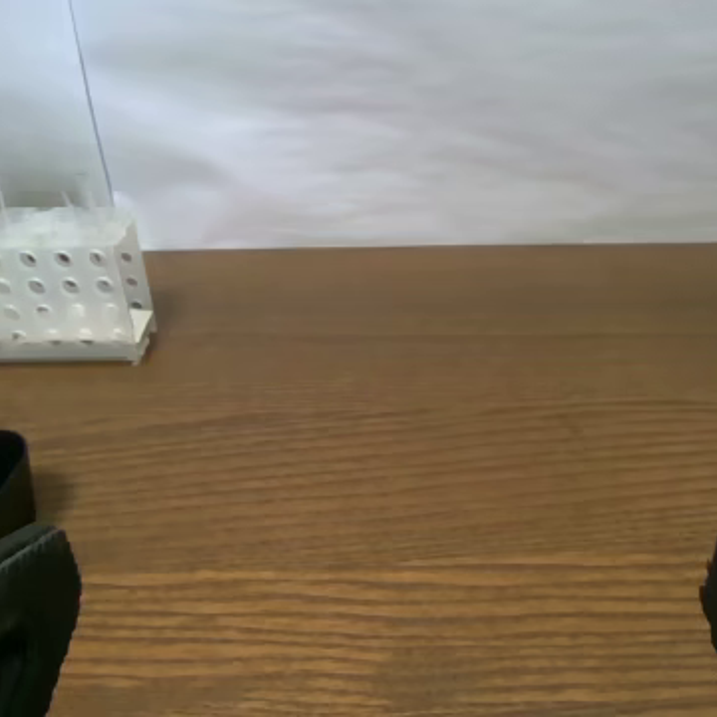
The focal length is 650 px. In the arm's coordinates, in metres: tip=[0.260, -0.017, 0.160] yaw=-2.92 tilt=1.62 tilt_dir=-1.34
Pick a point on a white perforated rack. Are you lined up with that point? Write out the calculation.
White perforated rack: pixel (14, 285)
Going straight down, the gripper lands: below the picture
Error right in the picture ≈ -0.267 m
Error up in the picture ≈ 0.299 m
Picture right, in the arm's axes = (cos(yaw), sin(yaw)) = (cos(-2.92), sin(-2.92)) = (-0.976, -0.220)
Picture up, in the arm's axes = (-sin(yaw), cos(yaw)) = (0.220, -0.976)
Move = error right × picture right + error up × picture up = -0.267 × (-0.976, -0.220) + 0.299 × (0.220, -0.976) = (0.326, -0.233) m
New position = tip + move = (0.260, -0.017) + (0.326, -0.233) = (0.586, -0.250) m
Distance to move = √(0.326² + (-0.233)²) = 0.401 m
Lined up (within 0.02 m)? 0.401 ≥ 0.02, so no
